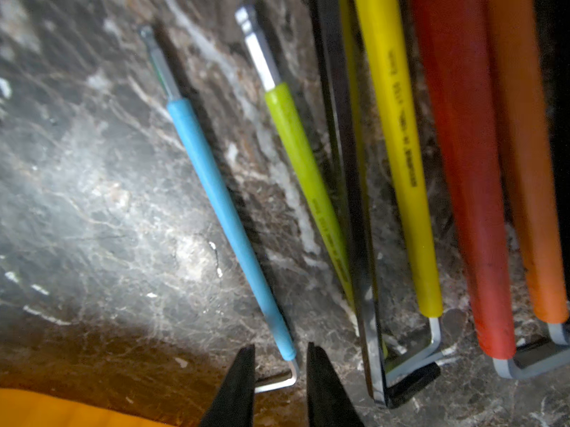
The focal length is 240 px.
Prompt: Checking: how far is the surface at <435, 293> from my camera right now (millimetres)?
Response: ~101 millimetres.

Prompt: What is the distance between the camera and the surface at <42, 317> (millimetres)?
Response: ~95 millimetres.

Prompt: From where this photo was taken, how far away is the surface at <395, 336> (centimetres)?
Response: ~12.2 centimetres.

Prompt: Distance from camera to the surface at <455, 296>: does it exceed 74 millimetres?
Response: Yes.

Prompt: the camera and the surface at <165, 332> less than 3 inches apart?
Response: No.

